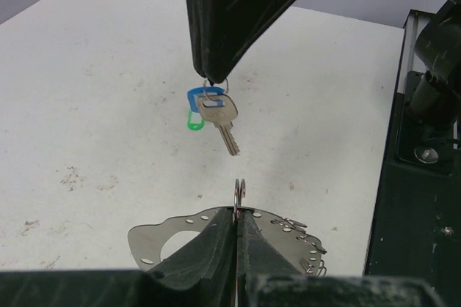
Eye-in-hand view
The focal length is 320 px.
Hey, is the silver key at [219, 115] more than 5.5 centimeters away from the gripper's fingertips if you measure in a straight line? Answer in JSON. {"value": true}
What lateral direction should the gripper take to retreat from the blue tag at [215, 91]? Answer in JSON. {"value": "right"}
